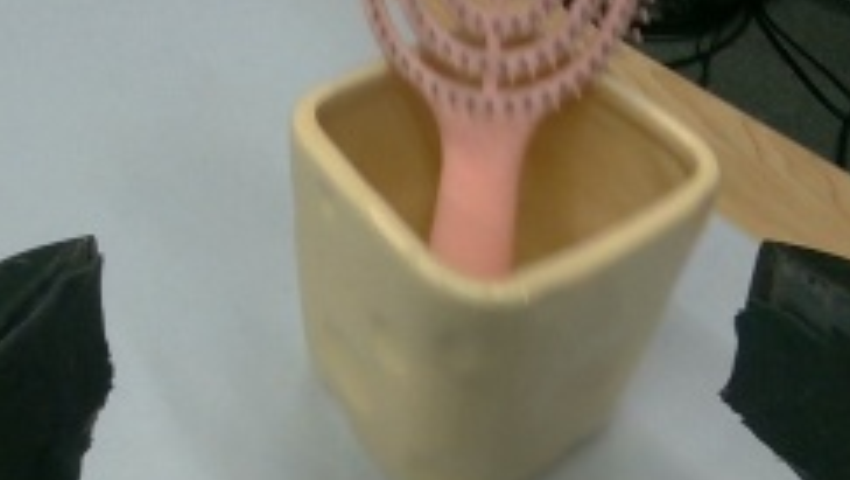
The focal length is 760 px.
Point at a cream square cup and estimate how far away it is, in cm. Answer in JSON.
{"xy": [473, 369], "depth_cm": 16.5}
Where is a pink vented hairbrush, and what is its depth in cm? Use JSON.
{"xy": [498, 15], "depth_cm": 19.0}
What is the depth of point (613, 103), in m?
0.197
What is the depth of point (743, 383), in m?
0.089
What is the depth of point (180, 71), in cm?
38.8
